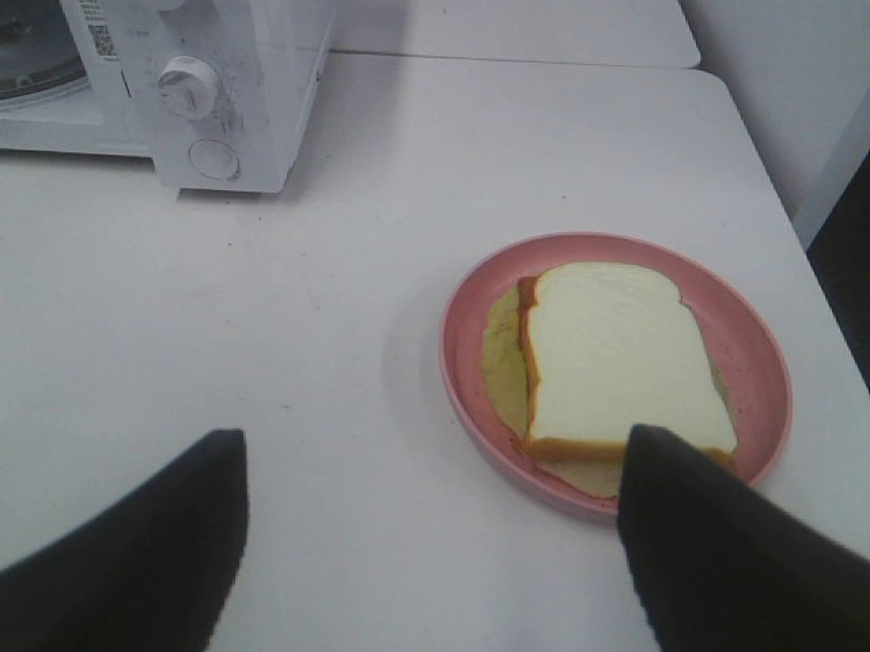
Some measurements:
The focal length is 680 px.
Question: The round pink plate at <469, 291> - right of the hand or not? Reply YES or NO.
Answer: YES

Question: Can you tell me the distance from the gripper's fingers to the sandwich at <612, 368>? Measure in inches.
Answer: 10.8in

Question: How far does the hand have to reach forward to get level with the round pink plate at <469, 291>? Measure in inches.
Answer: 12.4in

